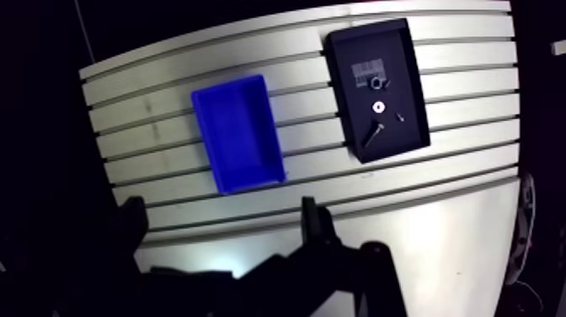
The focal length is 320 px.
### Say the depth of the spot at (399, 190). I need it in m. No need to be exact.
0.55 metres

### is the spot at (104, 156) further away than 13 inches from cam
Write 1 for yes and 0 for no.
1

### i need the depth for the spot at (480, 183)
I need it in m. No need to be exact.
0.54 metres

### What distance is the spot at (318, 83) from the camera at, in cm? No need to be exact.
50 centimetres

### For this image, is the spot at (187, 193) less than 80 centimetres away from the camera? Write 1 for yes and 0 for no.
1

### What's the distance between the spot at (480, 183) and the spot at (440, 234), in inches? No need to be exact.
5 inches

